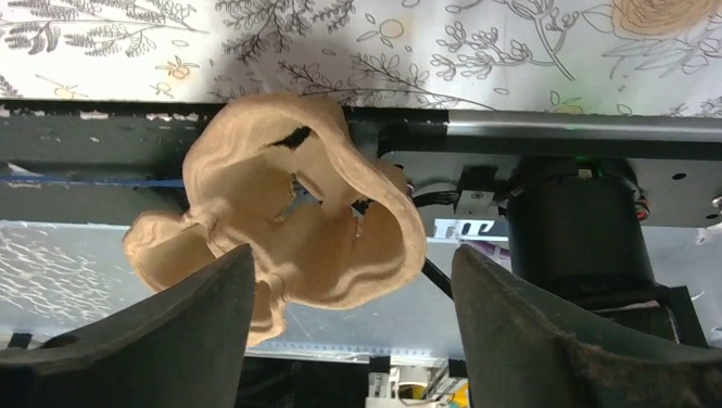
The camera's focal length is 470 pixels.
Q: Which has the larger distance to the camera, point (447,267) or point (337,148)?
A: point (447,267)
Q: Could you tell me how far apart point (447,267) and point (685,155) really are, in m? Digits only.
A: 0.184
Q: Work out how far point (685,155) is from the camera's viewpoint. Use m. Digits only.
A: 0.224
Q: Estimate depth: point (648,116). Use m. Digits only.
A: 0.214
